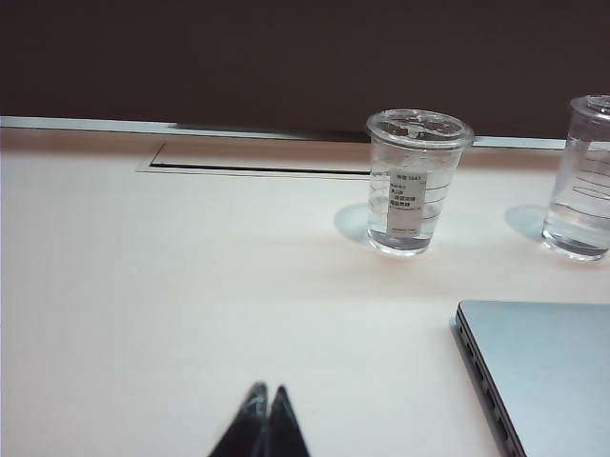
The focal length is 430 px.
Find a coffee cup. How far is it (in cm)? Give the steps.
Position in the image: (581, 175)
Edges: (575, 99), (575, 259)
Apparent size = 259 − 99 = 160 px
Actual size ≈ 16.1 cm
Distance = focal length × actual size / apparent size = 430 × 16.1 / 160 = 43.3 cm
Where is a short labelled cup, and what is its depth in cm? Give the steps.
Position in the image: (416, 182)
Edges: (419, 109), (419, 252)
Apparent size = 252 − 109 = 143 px
Actual size ≈ 14.1 cm
Distance = focal length × actual size / apparent size = 430 × 14.1 / 143 = 42.4 cm
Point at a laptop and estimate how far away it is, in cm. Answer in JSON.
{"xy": [548, 366], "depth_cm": 28.8}
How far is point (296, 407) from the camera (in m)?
0.27
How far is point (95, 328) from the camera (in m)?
0.32
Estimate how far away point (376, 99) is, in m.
0.67
